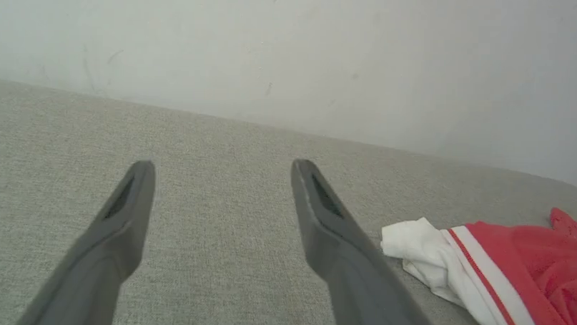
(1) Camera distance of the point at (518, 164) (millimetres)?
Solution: approximately 745 millimetres
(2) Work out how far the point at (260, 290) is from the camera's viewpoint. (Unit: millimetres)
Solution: approximately 209 millimetres
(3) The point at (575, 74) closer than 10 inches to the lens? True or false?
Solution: false
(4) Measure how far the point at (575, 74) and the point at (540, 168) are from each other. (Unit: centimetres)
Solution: approximately 21 centimetres
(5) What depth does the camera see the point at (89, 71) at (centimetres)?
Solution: approximately 45 centimetres
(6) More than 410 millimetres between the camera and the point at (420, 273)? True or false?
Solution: false
